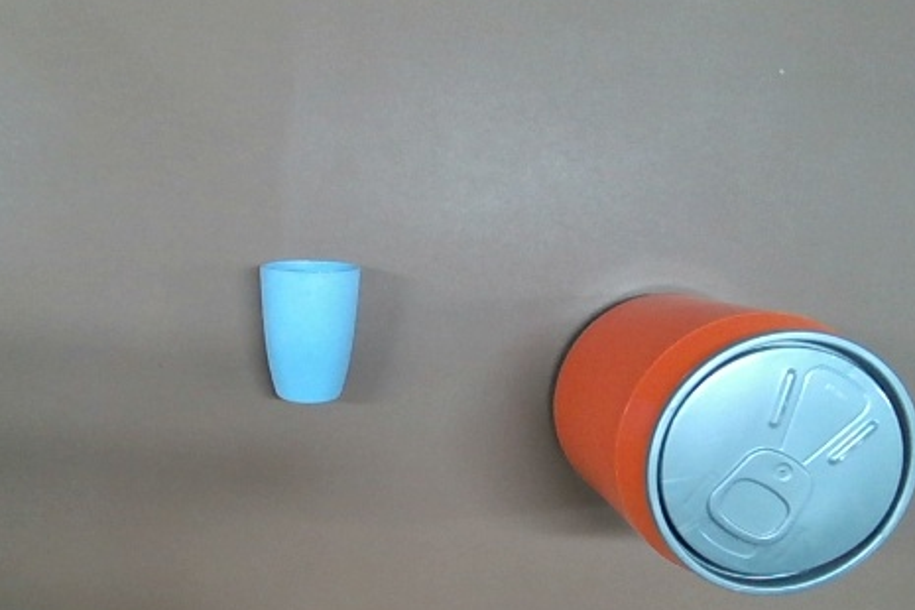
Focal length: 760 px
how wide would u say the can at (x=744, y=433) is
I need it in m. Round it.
0.17 metres or so.
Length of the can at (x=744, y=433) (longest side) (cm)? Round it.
My estimate is 25 centimetres.
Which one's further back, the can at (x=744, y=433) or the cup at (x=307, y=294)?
That's the cup.
